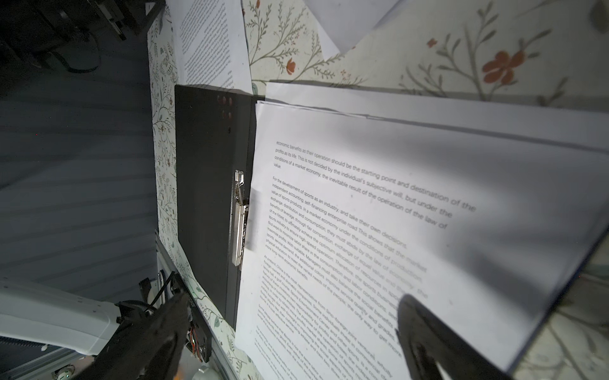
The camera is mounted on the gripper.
Say whether the arm needs to shift left or right to align with the metal spine clip.
Answer:
left
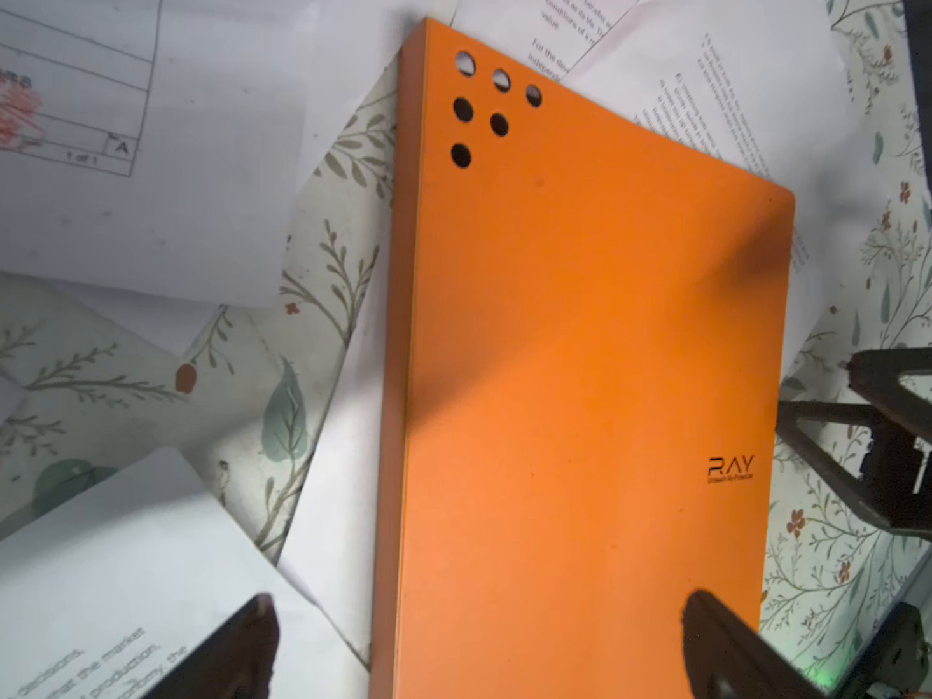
Say whether the arm needs to shift left or right to align with the folder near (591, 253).
Answer:
right
